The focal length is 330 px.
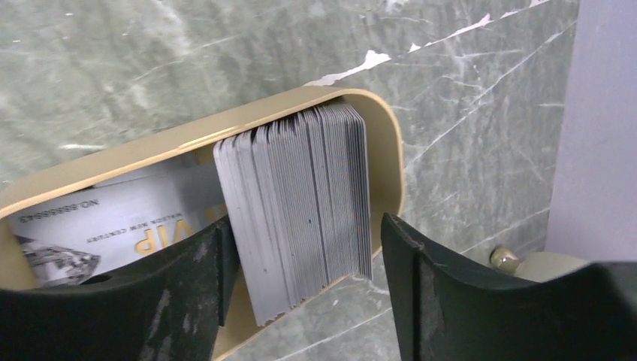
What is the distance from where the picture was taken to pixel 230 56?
0.157 meters

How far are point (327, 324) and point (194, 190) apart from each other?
0.161m

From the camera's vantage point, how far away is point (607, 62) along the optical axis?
13.42 inches

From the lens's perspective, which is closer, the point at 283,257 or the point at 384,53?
the point at 283,257

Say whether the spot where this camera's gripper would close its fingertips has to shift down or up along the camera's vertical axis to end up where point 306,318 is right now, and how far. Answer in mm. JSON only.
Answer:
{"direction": "down", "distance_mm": 84}

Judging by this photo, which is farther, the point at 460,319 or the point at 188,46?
the point at 188,46

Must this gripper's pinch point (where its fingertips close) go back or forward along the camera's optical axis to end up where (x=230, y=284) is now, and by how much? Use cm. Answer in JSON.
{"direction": "back", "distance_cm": 2.2}

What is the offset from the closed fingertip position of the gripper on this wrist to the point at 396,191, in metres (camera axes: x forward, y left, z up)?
(0.038, -0.047, 0.012)

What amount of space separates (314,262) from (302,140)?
0.181ft

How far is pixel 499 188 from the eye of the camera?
0.353 metres

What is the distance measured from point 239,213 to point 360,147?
2.24 inches

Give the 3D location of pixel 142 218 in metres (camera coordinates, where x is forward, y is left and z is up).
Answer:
(0.147, 0.082, -0.018)

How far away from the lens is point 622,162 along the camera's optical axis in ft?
1.203

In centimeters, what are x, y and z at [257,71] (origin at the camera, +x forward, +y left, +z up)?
(16.6, 3.4, 5.5)

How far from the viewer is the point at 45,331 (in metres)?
0.048

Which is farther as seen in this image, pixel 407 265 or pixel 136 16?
pixel 136 16

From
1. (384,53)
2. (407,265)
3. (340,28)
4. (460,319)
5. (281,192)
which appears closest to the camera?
(460,319)

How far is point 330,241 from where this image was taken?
147 mm

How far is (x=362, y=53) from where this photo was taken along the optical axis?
20.0 cm

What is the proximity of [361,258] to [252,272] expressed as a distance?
0.178 feet

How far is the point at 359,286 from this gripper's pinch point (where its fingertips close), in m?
0.137

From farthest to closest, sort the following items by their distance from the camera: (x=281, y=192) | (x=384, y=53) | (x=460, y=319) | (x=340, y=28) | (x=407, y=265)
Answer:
1. (x=384, y=53)
2. (x=340, y=28)
3. (x=281, y=192)
4. (x=407, y=265)
5. (x=460, y=319)

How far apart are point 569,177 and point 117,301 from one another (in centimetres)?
51.1

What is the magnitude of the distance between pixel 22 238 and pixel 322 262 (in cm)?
12.0

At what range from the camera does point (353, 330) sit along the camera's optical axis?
0.276 meters

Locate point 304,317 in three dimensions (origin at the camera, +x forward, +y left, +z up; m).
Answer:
(0.238, 0.015, -0.101)

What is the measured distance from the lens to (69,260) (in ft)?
0.444
